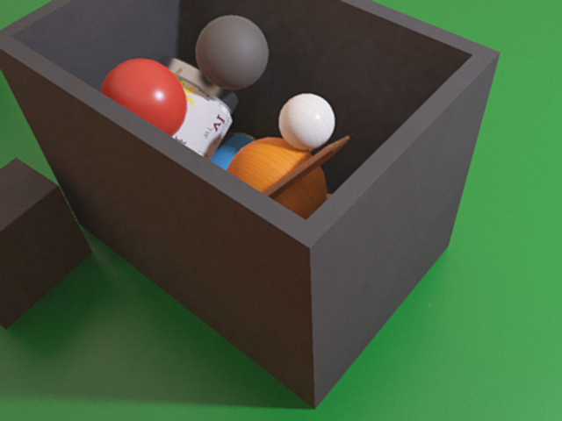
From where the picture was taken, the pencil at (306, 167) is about forty-four centimetres away.
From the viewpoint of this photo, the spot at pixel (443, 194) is forty-seven centimetres away.
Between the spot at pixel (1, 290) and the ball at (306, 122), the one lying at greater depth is the spot at pixel (1, 290).
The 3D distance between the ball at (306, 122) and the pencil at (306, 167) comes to three centimetres.
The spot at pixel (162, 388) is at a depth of fifty-one centimetres.
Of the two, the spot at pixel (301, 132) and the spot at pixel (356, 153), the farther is the spot at pixel (356, 153).
